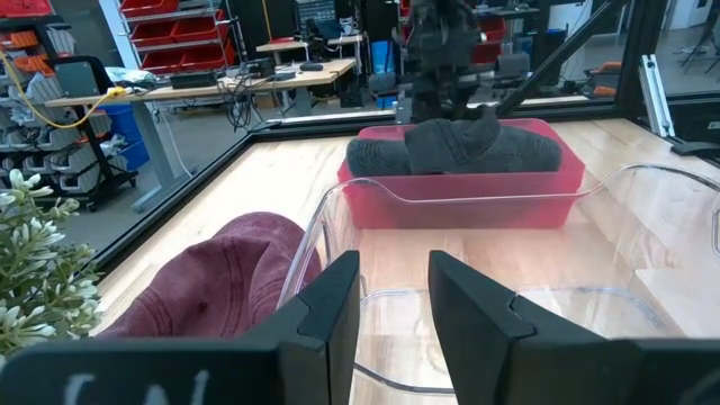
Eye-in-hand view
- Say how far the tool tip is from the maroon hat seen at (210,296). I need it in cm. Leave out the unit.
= 24
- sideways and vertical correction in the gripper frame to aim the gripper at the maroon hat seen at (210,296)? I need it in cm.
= left: 14, down: 12
